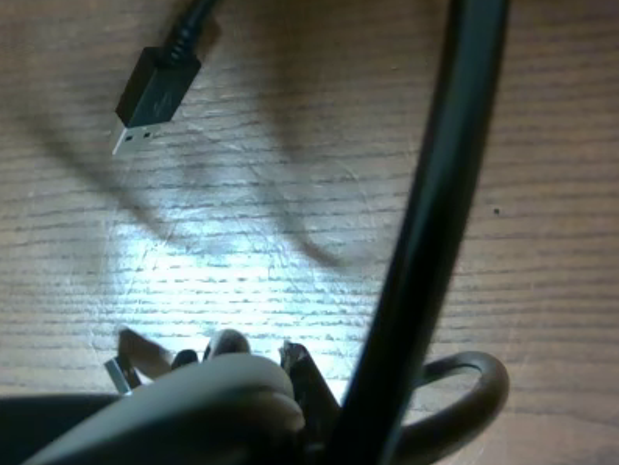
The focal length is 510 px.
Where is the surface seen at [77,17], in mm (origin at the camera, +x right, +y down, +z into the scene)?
(-63, -59, 128)

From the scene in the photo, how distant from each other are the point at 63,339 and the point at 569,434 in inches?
6.96

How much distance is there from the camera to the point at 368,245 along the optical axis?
15.7cm

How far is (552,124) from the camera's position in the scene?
14.6 centimetres

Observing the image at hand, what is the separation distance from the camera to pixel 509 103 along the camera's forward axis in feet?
0.468

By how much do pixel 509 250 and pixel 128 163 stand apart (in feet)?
0.379

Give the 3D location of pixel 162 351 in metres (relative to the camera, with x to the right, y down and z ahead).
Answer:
(-0.051, 0.041, 0.171)

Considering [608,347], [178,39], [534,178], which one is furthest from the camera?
[608,347]

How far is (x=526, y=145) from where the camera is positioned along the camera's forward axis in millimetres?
147

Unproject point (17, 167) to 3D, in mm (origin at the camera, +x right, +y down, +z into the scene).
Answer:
(-90, -20, 144)

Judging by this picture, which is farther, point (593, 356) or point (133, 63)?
point (593, 356)

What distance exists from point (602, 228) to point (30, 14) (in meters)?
0.172

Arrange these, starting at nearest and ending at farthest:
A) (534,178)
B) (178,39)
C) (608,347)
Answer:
(178,39) → (534,178) → (608,347)

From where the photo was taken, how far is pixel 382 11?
0.132 metres

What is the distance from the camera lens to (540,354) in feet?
0.572

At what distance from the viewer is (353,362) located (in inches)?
6.86

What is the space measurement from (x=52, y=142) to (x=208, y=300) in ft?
0.227

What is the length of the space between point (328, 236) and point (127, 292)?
0.068m

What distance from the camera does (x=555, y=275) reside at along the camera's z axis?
6.43 inches

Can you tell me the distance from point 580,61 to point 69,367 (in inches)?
7.23

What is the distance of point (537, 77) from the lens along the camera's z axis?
0.141m

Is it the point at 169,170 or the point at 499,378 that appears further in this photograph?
the point at 499,378
